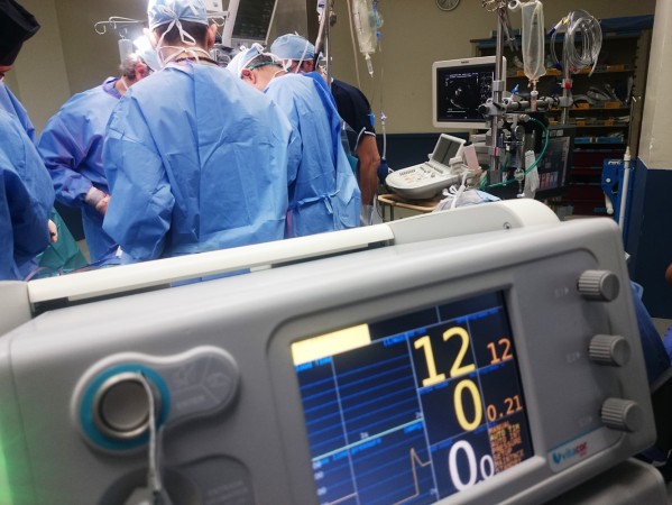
measured distance the blue surgical cap @ x=293, y=47 to the cable @ x=508, y=157: 1.20 metres
measured distance the spot at x=497, y=369 to the overhead monitor @ x=462, y=91: 2.68 metres
measured distance the surgeon in blue gown @ x=84, y=153 to the blue surgical gown @ x=195, y=165: 1.05 metres
